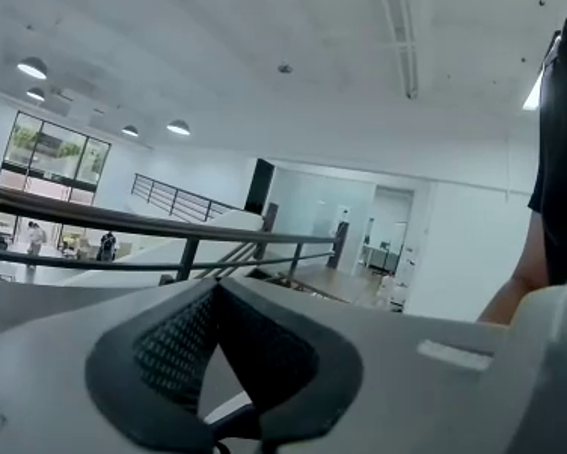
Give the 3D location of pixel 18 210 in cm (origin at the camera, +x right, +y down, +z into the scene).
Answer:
(-82.5, 0.8, 42.3)

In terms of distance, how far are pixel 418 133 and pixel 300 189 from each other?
3086 mm

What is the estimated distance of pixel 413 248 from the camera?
14.492 ft

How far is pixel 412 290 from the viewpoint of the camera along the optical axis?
4101mm

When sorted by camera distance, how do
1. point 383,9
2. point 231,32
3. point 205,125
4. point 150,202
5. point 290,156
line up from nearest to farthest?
point 383,9 < point 231,32 < point 290,156 < point 205,125 < point 150,202

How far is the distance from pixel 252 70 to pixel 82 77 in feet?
15.181

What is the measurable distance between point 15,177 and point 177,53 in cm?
605.3

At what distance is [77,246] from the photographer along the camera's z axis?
5.389 meters

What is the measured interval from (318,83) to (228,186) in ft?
9.929

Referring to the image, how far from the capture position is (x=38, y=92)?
8.786 ft

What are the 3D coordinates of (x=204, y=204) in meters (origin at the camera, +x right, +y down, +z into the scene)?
(-1.914, -0.512, 5.333)

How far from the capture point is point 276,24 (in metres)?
2.284

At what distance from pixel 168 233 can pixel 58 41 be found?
5256mm

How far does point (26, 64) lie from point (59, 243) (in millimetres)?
5771

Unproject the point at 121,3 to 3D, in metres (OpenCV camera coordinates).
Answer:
(-2.141, -3.137, 1.649)

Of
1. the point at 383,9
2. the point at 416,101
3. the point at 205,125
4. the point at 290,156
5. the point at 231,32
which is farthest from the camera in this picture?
the point at 205,125

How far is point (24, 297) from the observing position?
1.315 ft

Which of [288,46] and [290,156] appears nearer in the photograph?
[288,46]

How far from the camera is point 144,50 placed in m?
2.787

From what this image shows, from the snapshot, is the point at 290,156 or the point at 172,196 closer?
the point at 290,156

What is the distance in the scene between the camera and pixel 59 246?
16.042 ft

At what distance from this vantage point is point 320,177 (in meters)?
5.615

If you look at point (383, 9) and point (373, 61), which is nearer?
point (383, 9)
